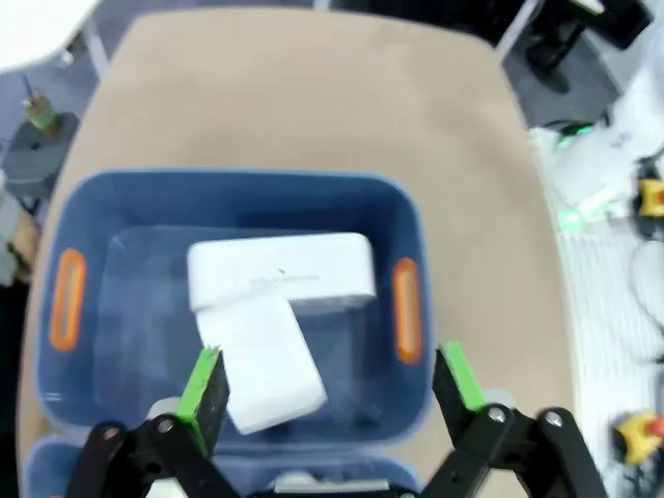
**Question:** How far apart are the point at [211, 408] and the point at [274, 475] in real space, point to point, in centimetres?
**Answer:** 12.5

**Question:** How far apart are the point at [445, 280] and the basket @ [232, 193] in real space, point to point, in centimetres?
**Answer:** 22.4

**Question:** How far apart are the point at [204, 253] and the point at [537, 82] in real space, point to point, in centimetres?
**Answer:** 232.2

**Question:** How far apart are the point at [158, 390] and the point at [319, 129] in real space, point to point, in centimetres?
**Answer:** 31.9

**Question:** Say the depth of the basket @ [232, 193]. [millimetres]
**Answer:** 292

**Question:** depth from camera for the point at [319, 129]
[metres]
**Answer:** 0.414

